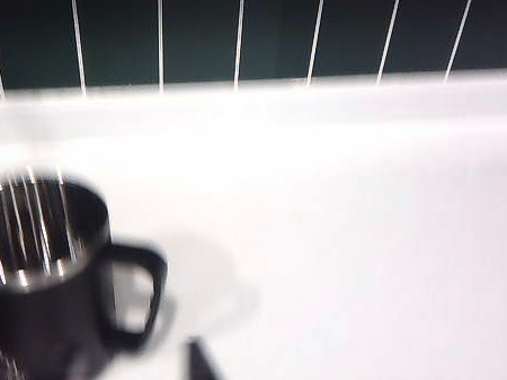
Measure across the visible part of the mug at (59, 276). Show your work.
True size ≈ 12.7 cm
Edges: (25, 171), (92, 376)
Size in the image = √((92 - 25)² + (376 - 171)²) = 216 px
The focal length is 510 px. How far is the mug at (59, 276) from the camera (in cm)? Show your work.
Distance = focal length · true size / size in the image = 510 · 12.7 / 216 = 30.0 cm
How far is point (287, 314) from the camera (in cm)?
35.2
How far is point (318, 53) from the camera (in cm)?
51.1
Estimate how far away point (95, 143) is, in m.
0.525
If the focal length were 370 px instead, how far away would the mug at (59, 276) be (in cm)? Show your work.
Distance = focal length · true size / size in the image = 370 · 12.7 / 216 = 21.8 cm
